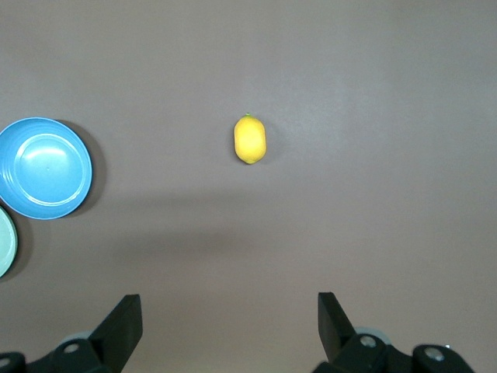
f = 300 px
the lemon at (x=250, y=139) separation from fingertips (centimeters) ... 40.4
